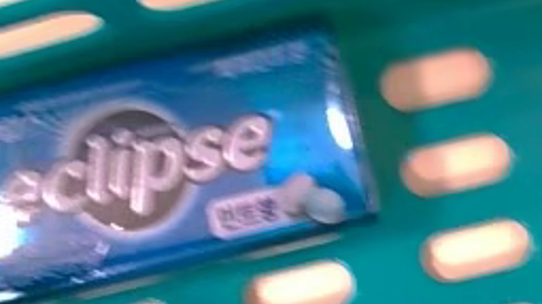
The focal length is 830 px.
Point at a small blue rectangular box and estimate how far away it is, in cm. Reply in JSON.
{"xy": [130, 171], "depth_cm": 14.7}
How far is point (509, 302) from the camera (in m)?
0.171
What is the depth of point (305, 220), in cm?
14.7
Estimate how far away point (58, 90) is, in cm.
14.8
